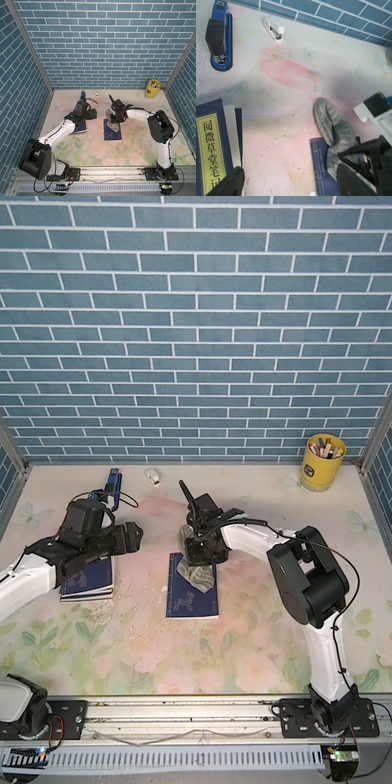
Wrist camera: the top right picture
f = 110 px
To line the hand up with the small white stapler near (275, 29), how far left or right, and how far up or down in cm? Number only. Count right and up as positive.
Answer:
-3.7, +12.2
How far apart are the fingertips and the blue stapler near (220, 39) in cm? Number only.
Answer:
22.4
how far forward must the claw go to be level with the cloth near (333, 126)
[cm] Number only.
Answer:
14.7
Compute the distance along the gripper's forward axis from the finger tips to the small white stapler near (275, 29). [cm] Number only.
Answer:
26.6
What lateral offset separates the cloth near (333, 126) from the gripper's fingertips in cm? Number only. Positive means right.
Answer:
+10.3
